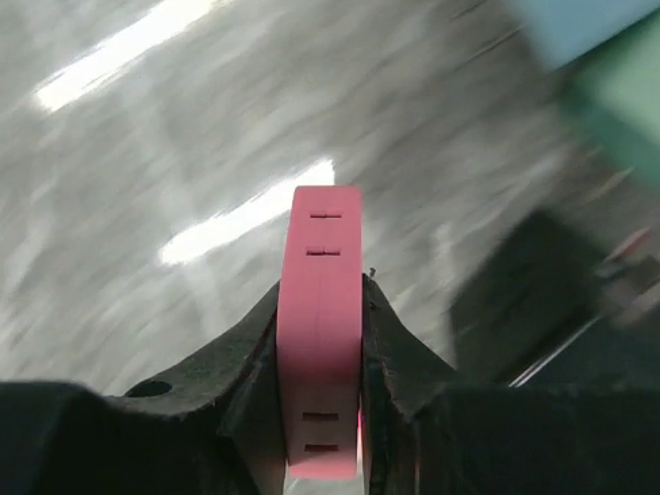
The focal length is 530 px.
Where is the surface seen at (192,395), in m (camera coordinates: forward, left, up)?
(0.073, 0.019, -0.020)

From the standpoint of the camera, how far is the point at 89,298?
23.1cm

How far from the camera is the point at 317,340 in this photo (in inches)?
4.26

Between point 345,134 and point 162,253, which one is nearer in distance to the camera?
point 345,134

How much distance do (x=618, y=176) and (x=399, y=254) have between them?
8.2cm

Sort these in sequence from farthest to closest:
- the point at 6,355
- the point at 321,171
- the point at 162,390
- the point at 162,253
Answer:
the point at 6,355 → the point at 162,253 → the point at 321,171 → the point at 162,390

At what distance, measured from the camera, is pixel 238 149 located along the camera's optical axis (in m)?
0.188

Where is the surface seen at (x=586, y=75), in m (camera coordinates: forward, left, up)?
(0.148, -0.074, 0.049)

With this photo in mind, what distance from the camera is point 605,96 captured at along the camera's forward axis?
14.2 centimetres

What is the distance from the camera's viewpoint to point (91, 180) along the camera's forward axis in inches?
7.87

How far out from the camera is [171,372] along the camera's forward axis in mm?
86

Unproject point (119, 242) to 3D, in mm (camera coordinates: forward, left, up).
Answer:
(214, 84, 2)

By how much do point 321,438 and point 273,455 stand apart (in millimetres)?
17

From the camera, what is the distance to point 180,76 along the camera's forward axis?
0.176 m

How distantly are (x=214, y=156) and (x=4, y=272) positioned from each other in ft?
0.369

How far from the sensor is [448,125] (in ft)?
0.578

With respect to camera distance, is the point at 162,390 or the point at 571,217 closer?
the point at 162,390

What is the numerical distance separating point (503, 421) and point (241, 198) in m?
0.174

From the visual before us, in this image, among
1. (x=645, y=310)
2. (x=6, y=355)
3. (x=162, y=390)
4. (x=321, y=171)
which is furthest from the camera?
(x=6, y=355)

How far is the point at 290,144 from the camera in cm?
18.5

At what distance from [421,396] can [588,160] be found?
140mm

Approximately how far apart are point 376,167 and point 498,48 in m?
0.055
